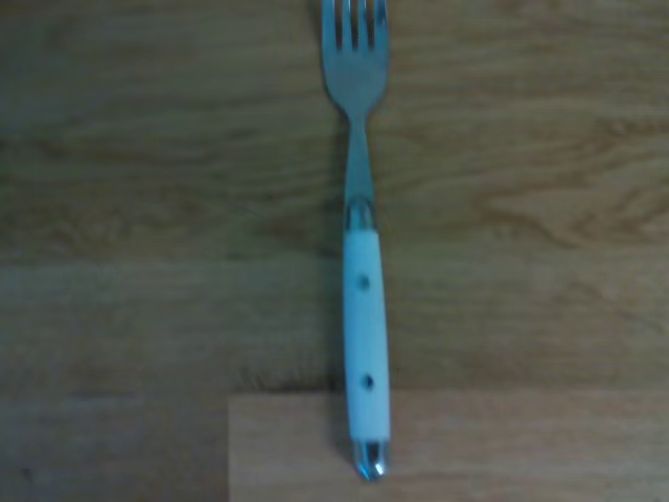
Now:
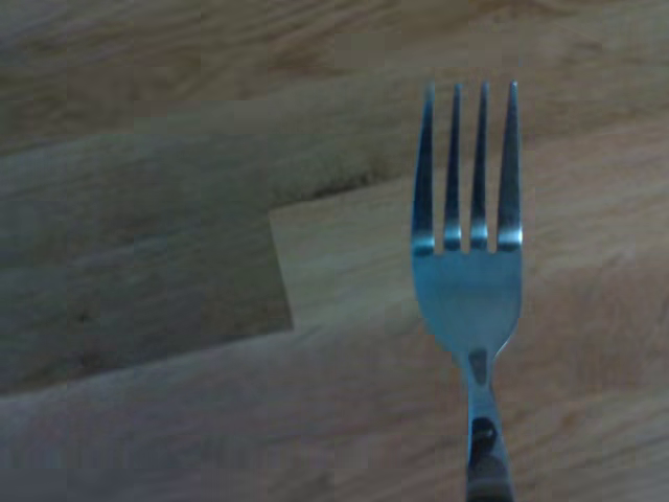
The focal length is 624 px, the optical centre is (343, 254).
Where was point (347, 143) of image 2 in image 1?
[324, 339]
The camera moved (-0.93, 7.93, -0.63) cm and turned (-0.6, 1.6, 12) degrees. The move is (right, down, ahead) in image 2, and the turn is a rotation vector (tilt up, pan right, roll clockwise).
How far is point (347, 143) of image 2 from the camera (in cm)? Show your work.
In image 1: (324, 339)
Lens distortion: small
Corrected for the turn = (324, 339) rotated by (0.6, -1.6, -12) degrees = (324, 336)
Parallax in y = 336 - 143 = 193 px
Pixels from centre = 336 - 254 = 82 px
Depth = (focal length × move down - pixels from centre × move ahead) / parallax = (624 × 7.93 - 82 × (-0.63)) / 193 = (4948.32 - (-51.66)) / 193 = 4999.98 / 193 = 25.9 cm
